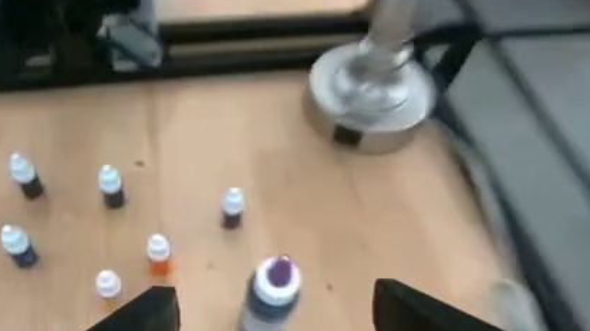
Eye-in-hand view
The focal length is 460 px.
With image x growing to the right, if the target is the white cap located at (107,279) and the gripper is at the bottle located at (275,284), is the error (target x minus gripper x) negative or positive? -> negative
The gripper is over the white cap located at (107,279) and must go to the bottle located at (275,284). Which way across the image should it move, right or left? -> right
